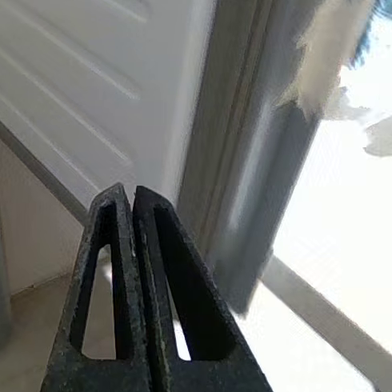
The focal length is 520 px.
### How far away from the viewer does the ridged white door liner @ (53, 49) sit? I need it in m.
About 0.413 m

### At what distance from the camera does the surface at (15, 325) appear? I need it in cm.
About 129.4 cm

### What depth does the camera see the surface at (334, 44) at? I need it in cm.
About 30.5 cm

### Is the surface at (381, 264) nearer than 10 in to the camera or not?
No

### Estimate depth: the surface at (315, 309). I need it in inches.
About 17.3 in

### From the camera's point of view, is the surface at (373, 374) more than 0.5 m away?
No

